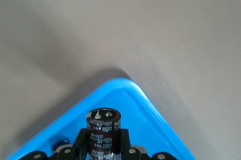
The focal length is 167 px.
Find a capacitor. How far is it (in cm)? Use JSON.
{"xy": [103, 136], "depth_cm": 13.6}
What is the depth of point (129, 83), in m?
0.229
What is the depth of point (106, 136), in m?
0.136
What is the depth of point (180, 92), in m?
0.279
